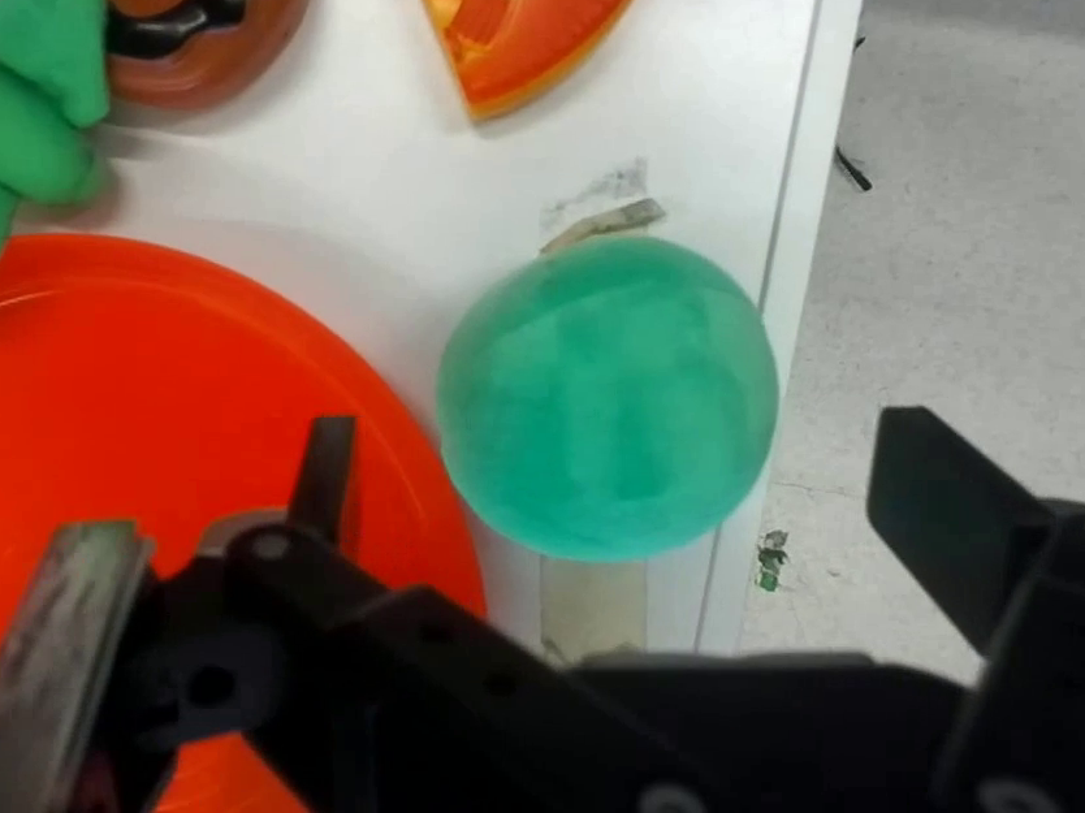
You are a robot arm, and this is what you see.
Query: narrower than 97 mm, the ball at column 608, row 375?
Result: Yes.
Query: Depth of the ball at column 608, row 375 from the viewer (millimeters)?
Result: Roughly 168 mm.
